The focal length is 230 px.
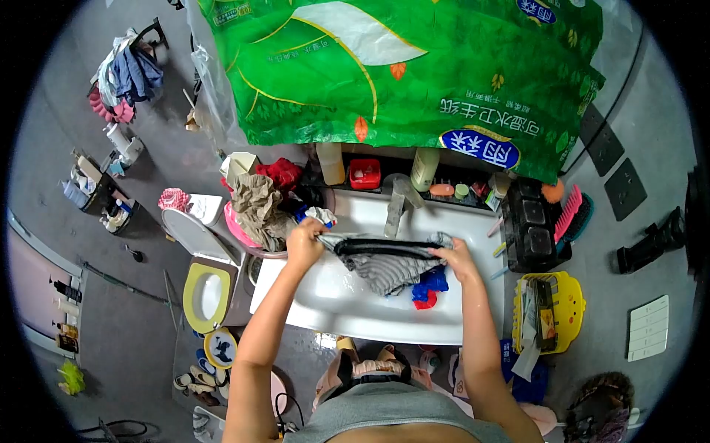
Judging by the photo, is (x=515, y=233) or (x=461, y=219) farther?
(x=461, y=219)

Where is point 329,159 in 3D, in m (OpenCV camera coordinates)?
(-0.068, -0.169, 0.582)

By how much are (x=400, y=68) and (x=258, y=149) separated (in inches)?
27.60

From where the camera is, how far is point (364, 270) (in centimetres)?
66.4

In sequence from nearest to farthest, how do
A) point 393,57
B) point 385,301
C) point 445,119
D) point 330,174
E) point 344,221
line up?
point 393,57 < point 445,119 < point 330,174 < point 385,301 < point 344,221

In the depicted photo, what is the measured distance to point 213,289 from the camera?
1.23 metres

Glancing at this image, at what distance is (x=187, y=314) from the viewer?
97.9 centimetres

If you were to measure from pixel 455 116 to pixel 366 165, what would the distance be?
14.73 inches

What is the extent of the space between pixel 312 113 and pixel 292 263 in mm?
283

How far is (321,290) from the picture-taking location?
759 mm

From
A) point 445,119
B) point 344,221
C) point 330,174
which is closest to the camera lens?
point 445,119

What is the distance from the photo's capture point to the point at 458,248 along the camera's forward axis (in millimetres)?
451

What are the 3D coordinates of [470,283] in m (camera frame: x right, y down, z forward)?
(0.237, 0.125, 0.414)

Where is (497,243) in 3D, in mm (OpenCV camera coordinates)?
(532, 76, 728)

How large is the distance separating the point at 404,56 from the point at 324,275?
0.73 m

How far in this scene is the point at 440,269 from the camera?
0.76 metres

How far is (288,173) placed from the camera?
649 mm

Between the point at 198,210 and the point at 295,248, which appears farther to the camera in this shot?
the point at 198,210

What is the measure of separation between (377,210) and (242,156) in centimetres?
54.2

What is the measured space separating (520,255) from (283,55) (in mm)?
601

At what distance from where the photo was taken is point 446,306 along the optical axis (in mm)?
715

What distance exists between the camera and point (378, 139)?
41.0 centimetres

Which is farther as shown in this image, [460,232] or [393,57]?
[460,232]
